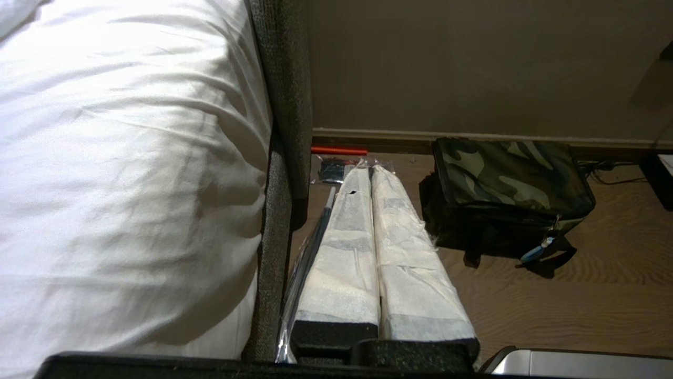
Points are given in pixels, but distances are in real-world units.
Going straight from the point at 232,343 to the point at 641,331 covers 86cm.
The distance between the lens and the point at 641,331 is 72cm.
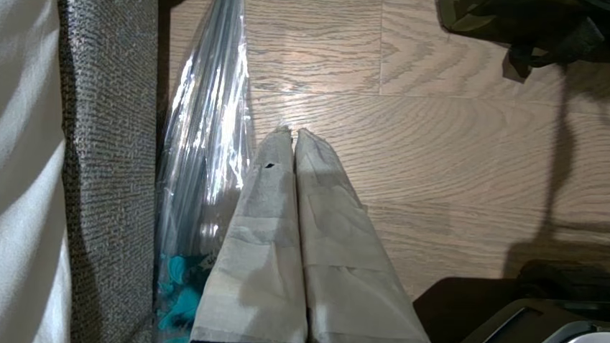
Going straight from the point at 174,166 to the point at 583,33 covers 44cm.
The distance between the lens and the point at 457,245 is 61cm.
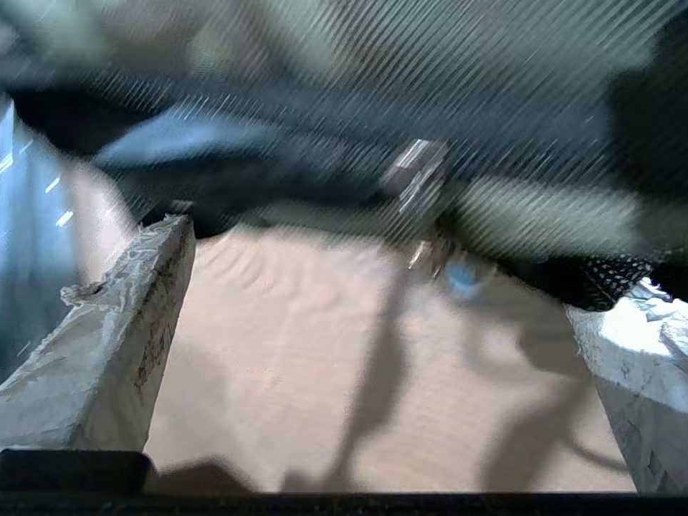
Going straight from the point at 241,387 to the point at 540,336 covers 24cm.
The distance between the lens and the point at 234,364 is 38cm.
